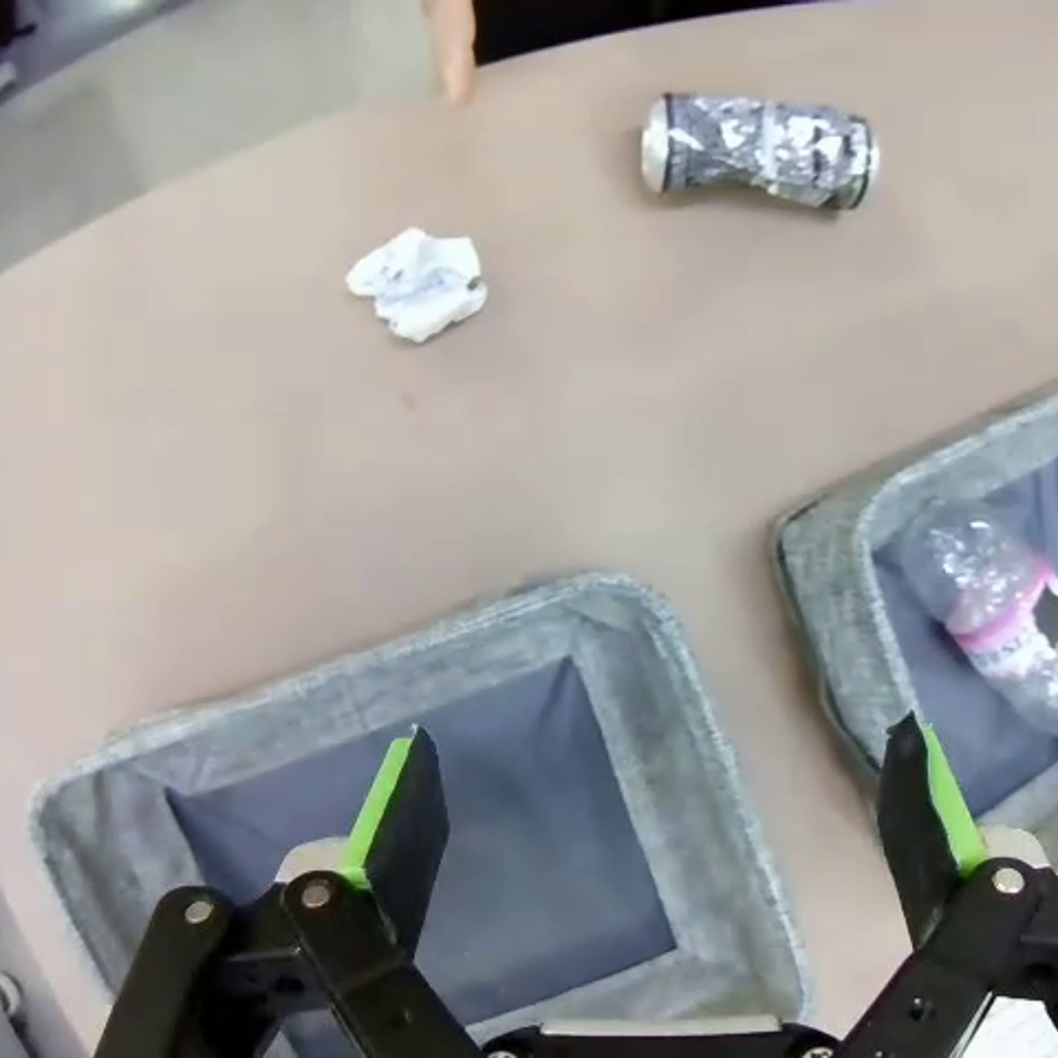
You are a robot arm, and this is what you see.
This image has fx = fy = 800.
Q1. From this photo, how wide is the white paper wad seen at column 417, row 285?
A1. 5.6 centimetres wide.

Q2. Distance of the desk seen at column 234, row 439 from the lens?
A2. The camera is 35.2 centimetres from the desk seen at column 234, row 439.

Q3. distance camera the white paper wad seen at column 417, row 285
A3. Its depth is about 35.7 centimetres.

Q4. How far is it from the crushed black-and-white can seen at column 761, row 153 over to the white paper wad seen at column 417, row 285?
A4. About 17.5 centimetres apart.

